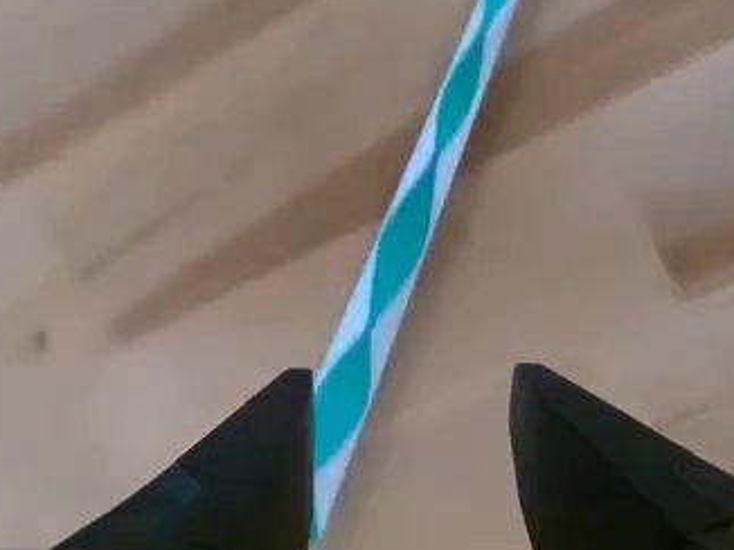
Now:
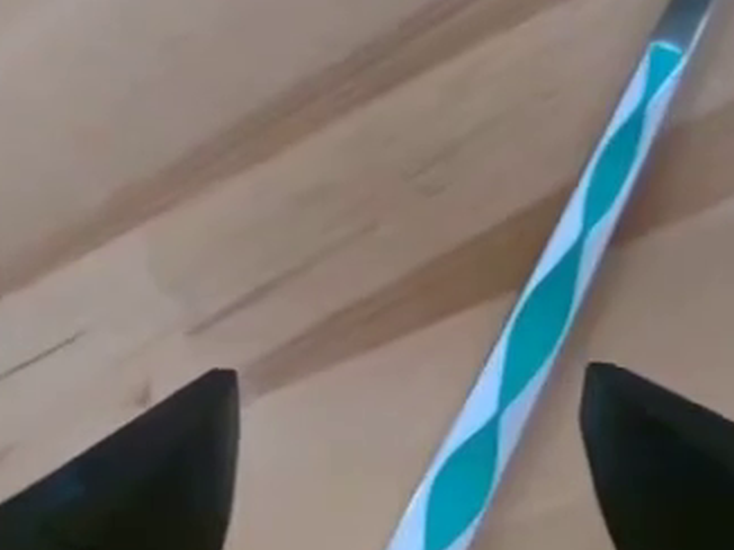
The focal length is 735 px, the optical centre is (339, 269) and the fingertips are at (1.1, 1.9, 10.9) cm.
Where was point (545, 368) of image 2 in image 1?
[408, 288]
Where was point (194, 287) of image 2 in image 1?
[80, 230]
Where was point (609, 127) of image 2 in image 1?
[453, 59]
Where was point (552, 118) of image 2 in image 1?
[403, 52]
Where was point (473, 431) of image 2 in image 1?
[347, 351]
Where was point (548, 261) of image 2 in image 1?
[405, 187]
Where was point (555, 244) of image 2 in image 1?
[411, 171]
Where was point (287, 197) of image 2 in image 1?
[164, 137]
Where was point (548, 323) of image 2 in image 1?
[408, 245]
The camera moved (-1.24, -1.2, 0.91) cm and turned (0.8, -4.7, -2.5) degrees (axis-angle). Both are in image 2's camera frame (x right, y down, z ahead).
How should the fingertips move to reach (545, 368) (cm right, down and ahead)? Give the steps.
In image 1: (408, 288)
Lens distortion: small
Corrected for the turn = (408, 288) rotated by (-0.8, 4.7, 2.5) degrees = (468, 303)
Parallax in x = 468 - 545 = -77 px
Pixels from centre = 468 - 339 = 129 px
Depth = (focal length * move right - pixels from centre * move ahead) / parallax = (735 * (-1.24) - 129 * 0.91) / (-77) = (-911.4 - 117.39) / (-77) = -1028.79 / (-77) = 13.4 cm
Right of the camera = (x - centre x) * depth / focal length = (545 - 339) * 13.4 / 735 = 3.8 cm
Down from the camera = (y - centre y) * depth / focal length = (368 - 269) * 13.4 / 735 = 1.8 cm
Offset = (right, down, depth) - fingertips = (3.8, 1.8, 13.4) - (1.1, 1.9, 10.9) = (2.7, -0.1, 2.5) cm
Is that point where the fingertips would close? no
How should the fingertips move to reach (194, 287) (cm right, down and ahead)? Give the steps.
In image 1: (80, 230)
Lens distortion: small
Corrected for the turn = (80, 230) rotated by (-0.8, 4.7, 2.5) degrees = (148, 231)
Parallax in y = 231 - 287 = -56 px
Pixels from centre = 231 - 269 = -38 px
Depth = (focal length * move down - pixels from centre * move ahead) / parallax = (735 * (-1.2) - (-38) * 0.91) / (-56) = (-882 - (-34.58)) / (-56) = -847.42 / (-56) = 15.1 cm
Right of the camera = (x - centre x) * depth / focal length = (194 - 339) * 15.1 / 735 = -3.0 cm
Down from the camera = (y - centre y) * depth / focal length = (287 - 269) * 15.1 / 735 = 0.4 cm
Offset = (right, down, depth) - fingertips = (-3.0, 0.4, 15.1) - (1.1, 1.9, 10.9) = (-4.1, -1.5, 4.2) cm
Is that point where the fingertips would close? no
